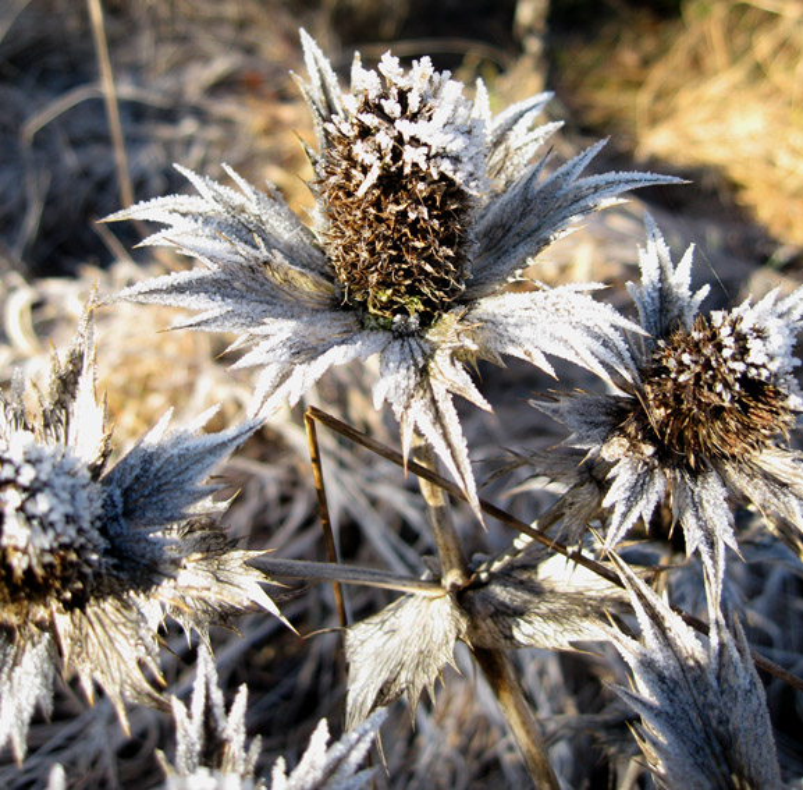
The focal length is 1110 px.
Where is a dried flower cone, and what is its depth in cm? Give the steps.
Location: (394, 250)
Edge pixels: (123, 291), (670, 179)
Size in pixels = √((670 - 123)² + (291 - 179)²) = 558 px
Real size ≈ 8.0 cm
Depth = focal length × real size / size in pixels = 1110 × 8.0 / 558 = 15.9 cm
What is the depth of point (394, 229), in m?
0.158
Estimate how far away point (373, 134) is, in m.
0.154
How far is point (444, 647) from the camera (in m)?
0.162
